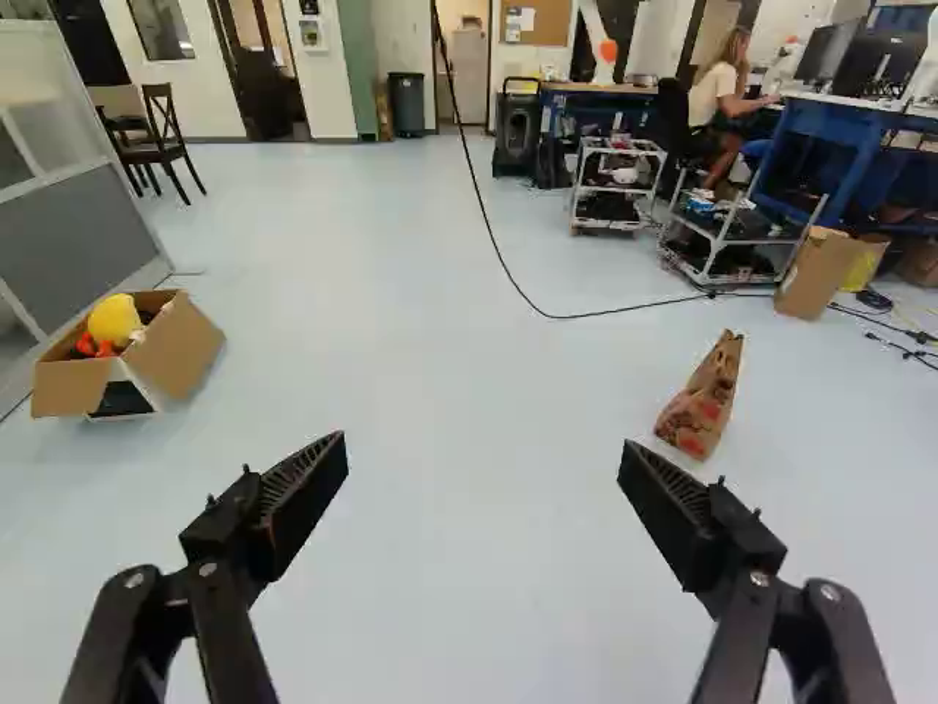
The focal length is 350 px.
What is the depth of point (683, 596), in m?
0.886
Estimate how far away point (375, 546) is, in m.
0.981
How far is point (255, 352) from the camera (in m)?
1.619
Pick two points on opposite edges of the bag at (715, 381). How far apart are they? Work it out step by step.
Real size ≈ 43.9 cm
Edge pixels: (677, 447), (742, 336)
Apparent size = √((742 − 677)² + (447 − 336)²) = 129 px
